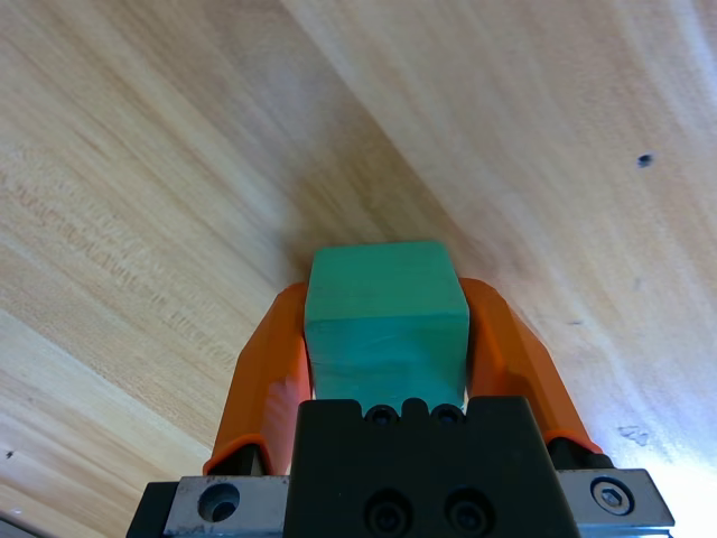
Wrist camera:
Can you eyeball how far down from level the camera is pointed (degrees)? 61 deg
